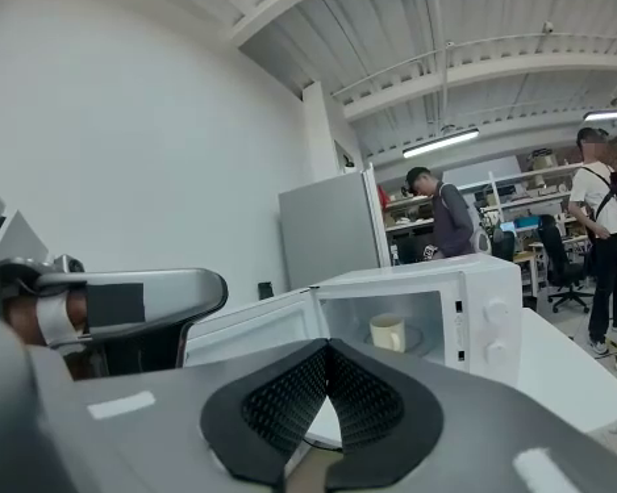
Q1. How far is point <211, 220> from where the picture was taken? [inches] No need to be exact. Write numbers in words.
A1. thirty-four inches

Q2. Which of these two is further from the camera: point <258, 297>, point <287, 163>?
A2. point <287, 163>

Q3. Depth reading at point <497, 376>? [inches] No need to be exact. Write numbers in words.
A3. eight inches

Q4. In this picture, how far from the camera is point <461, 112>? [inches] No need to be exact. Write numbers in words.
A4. eighty inches

